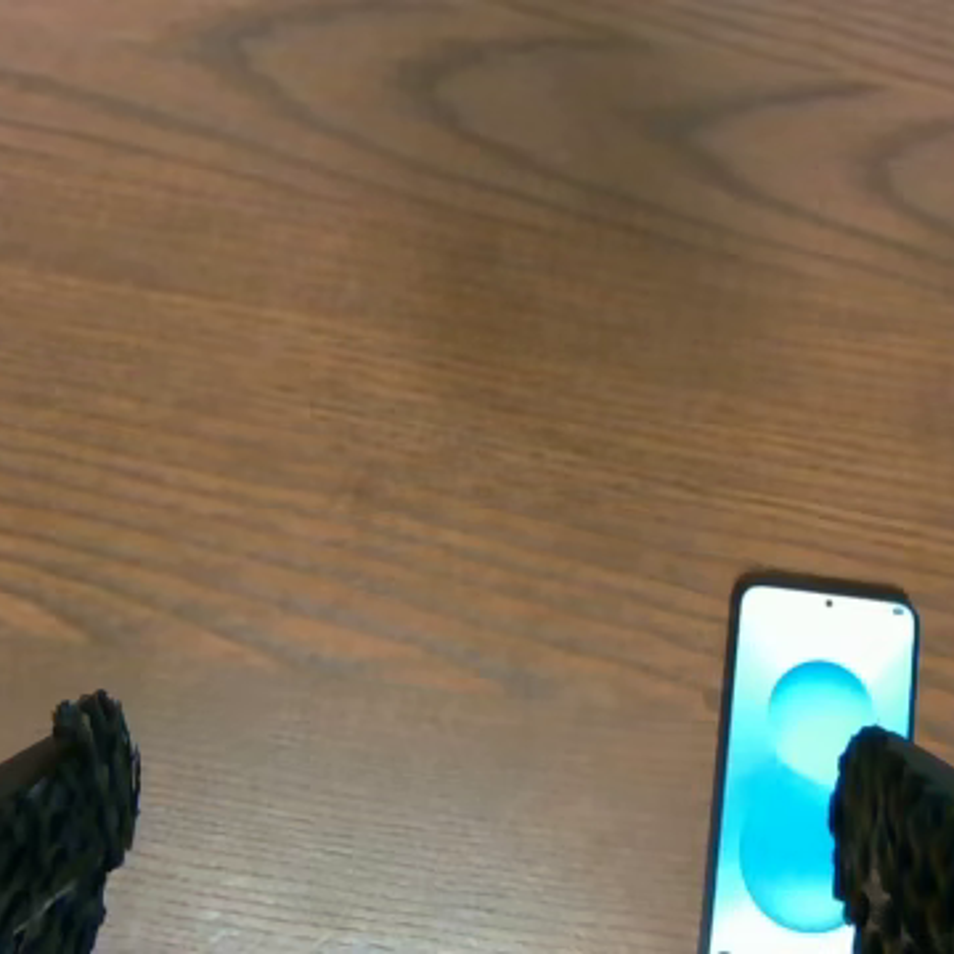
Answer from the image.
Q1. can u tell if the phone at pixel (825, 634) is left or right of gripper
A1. Right

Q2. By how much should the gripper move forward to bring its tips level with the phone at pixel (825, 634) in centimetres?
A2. 21.1 cm

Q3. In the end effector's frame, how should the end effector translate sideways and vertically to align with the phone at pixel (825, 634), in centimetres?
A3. Right: 13.6 cm and down: 13.6 cm

